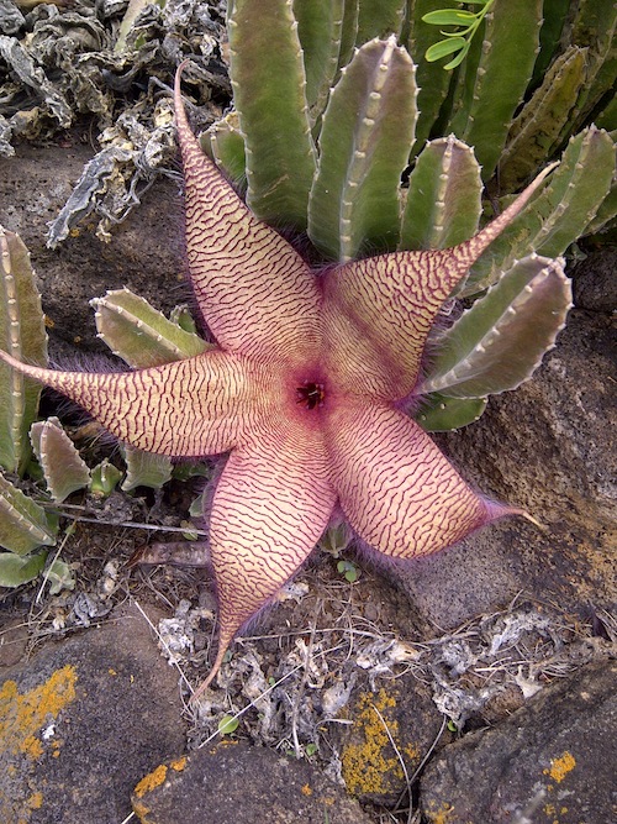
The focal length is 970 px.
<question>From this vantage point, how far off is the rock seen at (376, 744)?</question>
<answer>418 mm</answer>
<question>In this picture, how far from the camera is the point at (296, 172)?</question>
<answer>383 mm</answer>
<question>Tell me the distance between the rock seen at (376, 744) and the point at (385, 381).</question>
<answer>157 mm</answer>
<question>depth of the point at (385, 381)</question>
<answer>397 mm</answer>
